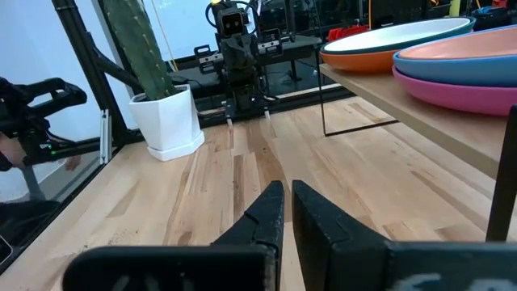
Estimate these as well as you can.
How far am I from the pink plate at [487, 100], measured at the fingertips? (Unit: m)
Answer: 0.15
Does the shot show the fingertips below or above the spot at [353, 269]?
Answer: above
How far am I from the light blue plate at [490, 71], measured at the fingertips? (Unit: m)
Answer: 0.15
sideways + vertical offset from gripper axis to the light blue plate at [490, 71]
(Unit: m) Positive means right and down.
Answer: (0.12, -0.04)
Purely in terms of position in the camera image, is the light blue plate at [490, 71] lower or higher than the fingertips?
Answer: higher
